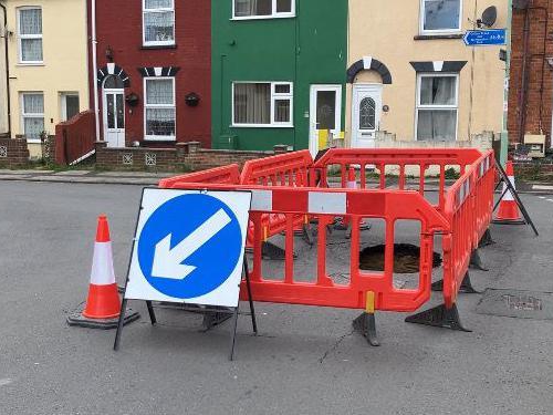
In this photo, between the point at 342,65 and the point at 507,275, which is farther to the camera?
the point at 342,65

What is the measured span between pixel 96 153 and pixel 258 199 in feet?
58.0

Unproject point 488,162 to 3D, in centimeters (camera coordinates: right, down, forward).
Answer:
(292, -62, 953)

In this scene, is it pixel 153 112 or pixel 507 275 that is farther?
pixel 153 112

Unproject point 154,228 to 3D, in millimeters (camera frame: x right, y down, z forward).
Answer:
(-988, 170, 5710)

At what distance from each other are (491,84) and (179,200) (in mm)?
15808

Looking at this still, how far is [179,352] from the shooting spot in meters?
5.45

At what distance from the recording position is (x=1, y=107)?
26014mm

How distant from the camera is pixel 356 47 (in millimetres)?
20872

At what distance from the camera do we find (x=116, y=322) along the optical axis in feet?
20.0

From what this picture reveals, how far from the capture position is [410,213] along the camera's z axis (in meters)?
5.47

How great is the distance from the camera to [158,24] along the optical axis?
23620mm

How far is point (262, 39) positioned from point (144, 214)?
17.2m

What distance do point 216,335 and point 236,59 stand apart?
58.1 feet

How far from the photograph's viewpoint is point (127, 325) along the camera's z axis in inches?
241

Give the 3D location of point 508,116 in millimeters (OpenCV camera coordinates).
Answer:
(6457, -2528, 19250)

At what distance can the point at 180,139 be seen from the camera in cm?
2356

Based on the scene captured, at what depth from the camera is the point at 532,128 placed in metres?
19.2

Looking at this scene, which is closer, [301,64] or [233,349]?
[233,349]

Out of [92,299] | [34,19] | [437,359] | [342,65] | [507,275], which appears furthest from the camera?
[34,19]

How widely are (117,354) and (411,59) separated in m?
16.7

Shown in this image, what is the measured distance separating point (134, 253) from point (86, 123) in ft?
63.9

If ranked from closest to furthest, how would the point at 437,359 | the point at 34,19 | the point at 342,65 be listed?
the point at 437,359 → the point at 342,65 → the point at 34,19
